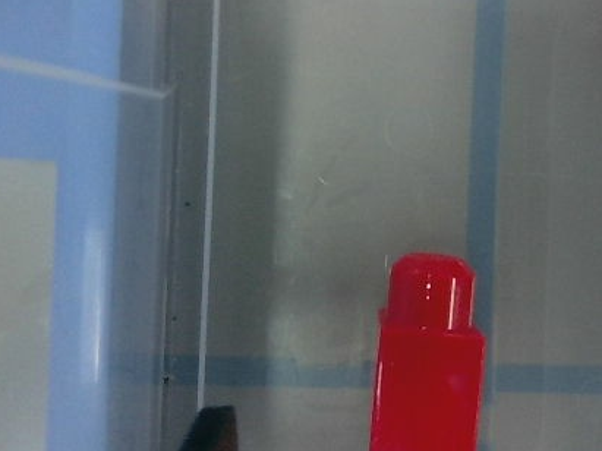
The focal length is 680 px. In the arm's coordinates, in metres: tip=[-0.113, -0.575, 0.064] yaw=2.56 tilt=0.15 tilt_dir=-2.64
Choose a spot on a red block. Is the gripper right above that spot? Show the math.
Red block: pixel (426, 368)
Going straight down, the gripper lands at: (423, 381)
Error right in the image ~ 0.001 m
Error up in the image ~ 0.003 m
Image right, in the arm's axes = (cos(yaw), sin(yaw)) = (cos(2.56), sin(2.56)) = (-0.836, 0.549)
Image up, in the arm's axes = (-sin(yaw), cos(yaw)) = (-0.549, -0.836)
Move = error right * image right + error up * image up = 0.001 * (-0.836, 0.549) + 0.003 * (-0.549, -0.836) = (-0.002, -0.002) m
New position = tip + move = (-0.113, -0.575) + (-0.002, -0.002) = (-0.115, -0.577) m
Length of the move = sqrt((-0.002)**2 + (-0.002)**2) = 0.003 m
Lined up (within 0.02 m)? 0.003 < 0.02, so yes
